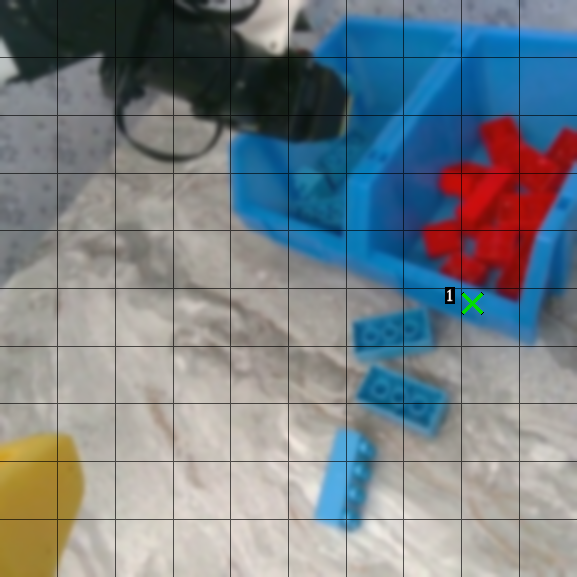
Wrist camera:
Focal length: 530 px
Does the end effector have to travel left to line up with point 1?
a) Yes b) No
b
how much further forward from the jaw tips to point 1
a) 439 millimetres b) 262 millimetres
b
